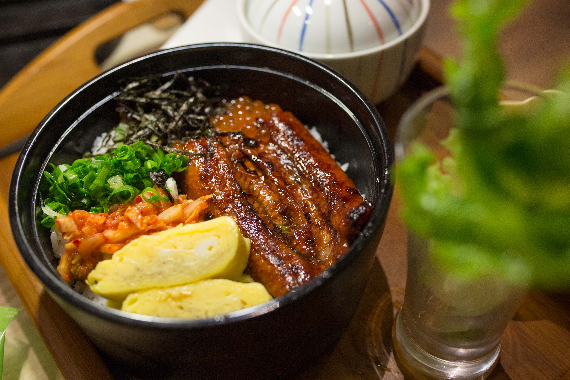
Answer this for the image: the sliced tamagoyaki omelette near (173,259) closer to the camera than the glazed grilled eel fillet near (279,199)? Answer: Yep.
Order the surface at (44,201) and the bowl rim near (218,320) by distance to the camera: which is closest? Answer: bowl rim near (218,320)
distance camera the surface at (144,188)
[inches] Just the number. Answer: 11.7
Estimate, in the real 3D scene, the distance from the sliced tamagoyaki omelette near (173,259) to the bowl rim near (218,320). [inches] Just the number. Answer: 1.6
